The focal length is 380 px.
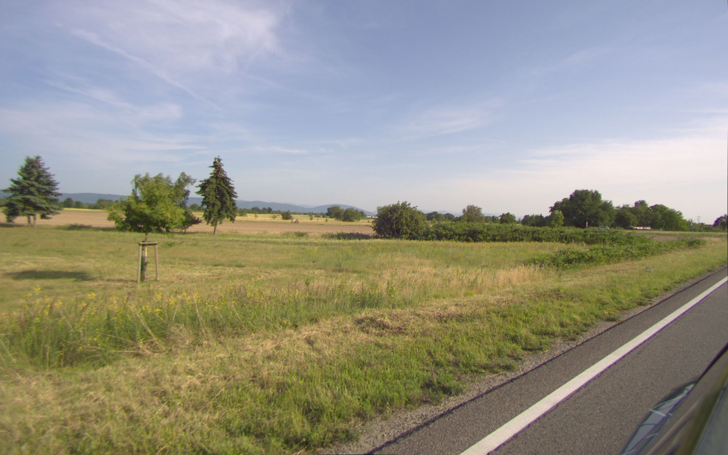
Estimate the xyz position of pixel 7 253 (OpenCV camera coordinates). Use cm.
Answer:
(-2031, 165, 2171)

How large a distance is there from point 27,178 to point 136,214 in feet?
186

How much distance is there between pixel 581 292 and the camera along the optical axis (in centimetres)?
837

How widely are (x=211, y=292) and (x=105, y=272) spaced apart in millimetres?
7160

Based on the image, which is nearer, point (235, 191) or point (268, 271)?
point (268, 271)

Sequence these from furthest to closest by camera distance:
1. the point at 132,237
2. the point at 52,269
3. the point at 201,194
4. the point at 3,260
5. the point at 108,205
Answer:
the point at 201,194 → the point at 132,237 → the point at 3,260 → the point at 52,269 → the point at 108,205

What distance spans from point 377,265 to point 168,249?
1514 cm

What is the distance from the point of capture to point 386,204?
4375 centimetres

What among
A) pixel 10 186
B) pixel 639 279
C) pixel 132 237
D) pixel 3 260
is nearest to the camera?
pixel 639 279

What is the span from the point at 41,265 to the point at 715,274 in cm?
2621

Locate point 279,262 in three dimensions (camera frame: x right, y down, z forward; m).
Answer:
(-3.99, 1.91, 18.77)

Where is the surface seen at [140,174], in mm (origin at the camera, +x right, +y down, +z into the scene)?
(-27268, -5777, 47004)

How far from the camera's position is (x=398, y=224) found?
3985 centimetres

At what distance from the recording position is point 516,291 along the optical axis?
968 cm

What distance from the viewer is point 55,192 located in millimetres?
54360

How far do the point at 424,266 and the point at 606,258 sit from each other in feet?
27.3

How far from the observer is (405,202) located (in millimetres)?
41445

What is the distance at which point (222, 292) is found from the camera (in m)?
11.9

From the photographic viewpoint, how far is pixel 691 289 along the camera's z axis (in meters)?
8.75

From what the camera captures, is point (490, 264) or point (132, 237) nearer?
point (490, 264)

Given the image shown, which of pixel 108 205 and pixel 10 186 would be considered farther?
pixel 10 186

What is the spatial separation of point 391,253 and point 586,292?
14354mm

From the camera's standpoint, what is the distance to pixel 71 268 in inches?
645
